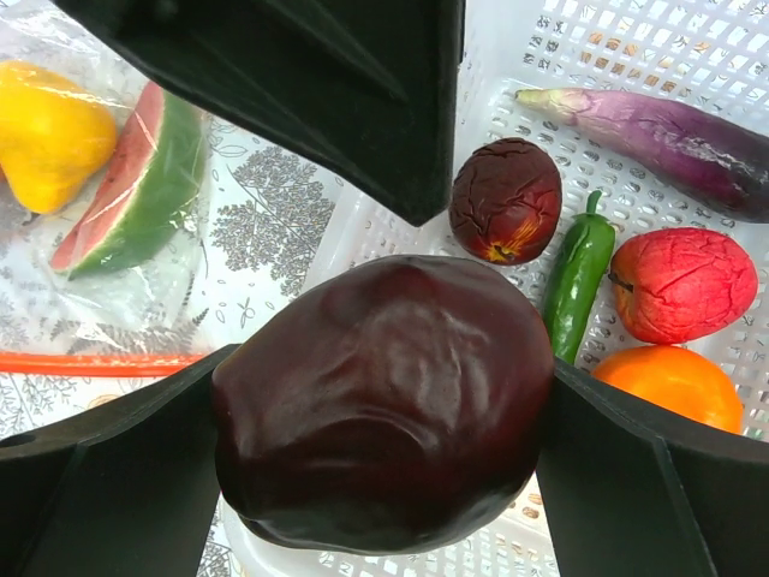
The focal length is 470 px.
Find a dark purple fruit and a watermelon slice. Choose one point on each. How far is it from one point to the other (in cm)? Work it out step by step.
Dark purple fruit: at (380, 409), depth ≈ 9.0 cm
Watermelon slice: at (150, 185), depth ≈ 29.0 cm
Difference across the image ≈ 16.9 cm
Depth difference = 29.0 - 9.0 = 20.0 cm
Straight-line distance = √(difference across the image² + depth difference²) = √(16.9² + 20.0²) = 26.2 cm
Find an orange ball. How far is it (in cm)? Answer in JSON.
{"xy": [671, 378], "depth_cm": 24.4}
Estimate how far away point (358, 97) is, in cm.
9.6
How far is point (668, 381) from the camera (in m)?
0.244
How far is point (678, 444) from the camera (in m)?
0.071
